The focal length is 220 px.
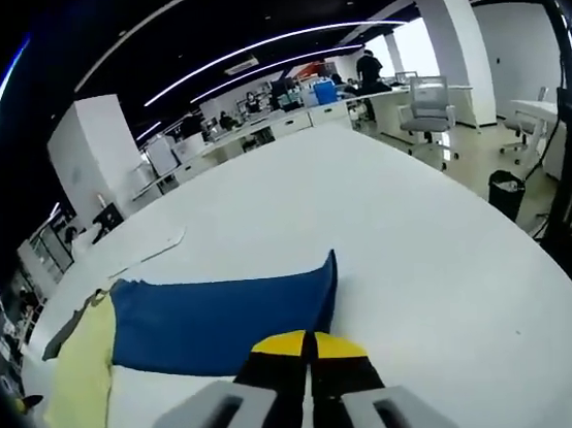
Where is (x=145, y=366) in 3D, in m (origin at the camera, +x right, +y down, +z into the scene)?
(-0.149, 0.149, 0.146)

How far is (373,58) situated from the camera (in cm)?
312.4

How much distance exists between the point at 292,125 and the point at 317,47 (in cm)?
500.8

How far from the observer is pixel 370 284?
0.492ft

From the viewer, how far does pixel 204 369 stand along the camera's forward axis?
0.132m

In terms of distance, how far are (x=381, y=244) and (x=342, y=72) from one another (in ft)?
22.019

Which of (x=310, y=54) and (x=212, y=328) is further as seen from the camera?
(x=310, y=54)

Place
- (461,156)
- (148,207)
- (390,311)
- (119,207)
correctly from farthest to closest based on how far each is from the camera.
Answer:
(119,207) → (461,156) → (148,207) → (390,311)

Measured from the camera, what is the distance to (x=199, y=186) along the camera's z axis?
0.713m

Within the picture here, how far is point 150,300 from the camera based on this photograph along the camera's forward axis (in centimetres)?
24.0

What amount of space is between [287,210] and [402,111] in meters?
2.310

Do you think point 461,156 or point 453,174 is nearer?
point 453,174

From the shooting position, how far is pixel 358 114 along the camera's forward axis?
3.876 metres

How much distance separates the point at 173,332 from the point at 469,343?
9.80 inches

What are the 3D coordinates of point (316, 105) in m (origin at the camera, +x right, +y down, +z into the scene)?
(0.320, -1.237, 2.245)

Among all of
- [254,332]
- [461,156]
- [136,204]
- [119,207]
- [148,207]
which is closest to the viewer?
[254,332]

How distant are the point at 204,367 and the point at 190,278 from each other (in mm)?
137

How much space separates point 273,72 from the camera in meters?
5.388

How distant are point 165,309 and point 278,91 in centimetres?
563.0

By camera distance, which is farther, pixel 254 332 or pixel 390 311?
pixel 254 332

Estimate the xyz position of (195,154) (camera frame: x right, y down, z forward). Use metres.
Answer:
(-0.968, -0.644, 2.130)

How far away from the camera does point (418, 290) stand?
0.412ft

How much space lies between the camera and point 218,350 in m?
0.146
